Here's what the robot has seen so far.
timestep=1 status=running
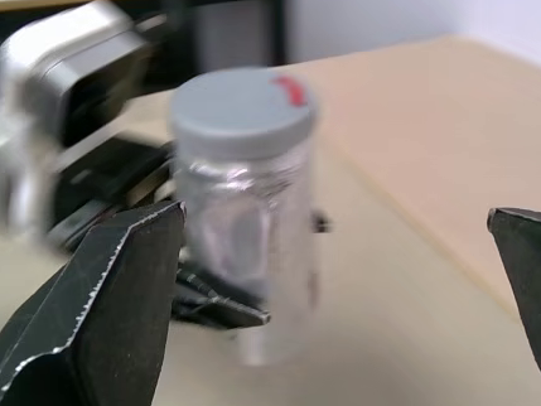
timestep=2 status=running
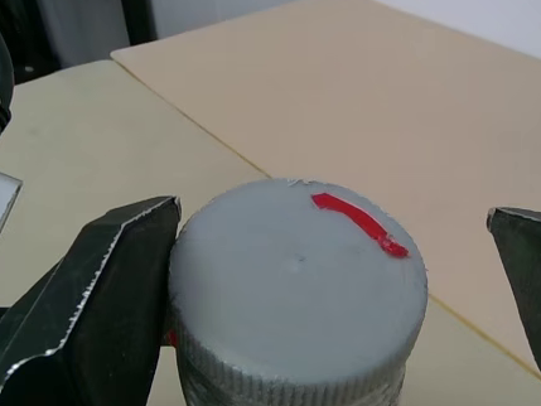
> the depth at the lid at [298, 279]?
Approximately 8.2cm.
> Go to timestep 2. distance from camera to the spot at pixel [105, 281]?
Approximately 6.6cm.
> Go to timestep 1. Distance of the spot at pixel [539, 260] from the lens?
Approximately 8.3cm.
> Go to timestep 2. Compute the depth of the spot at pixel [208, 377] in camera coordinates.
Approximately 7.6cm.
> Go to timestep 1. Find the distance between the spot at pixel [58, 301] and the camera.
Approximately 6.5cm.
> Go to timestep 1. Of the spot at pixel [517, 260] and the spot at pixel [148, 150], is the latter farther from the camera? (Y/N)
Y.
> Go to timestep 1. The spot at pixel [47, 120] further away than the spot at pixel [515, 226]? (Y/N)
Y.
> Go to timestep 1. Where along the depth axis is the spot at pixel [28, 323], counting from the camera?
Approximately 6.4cm.
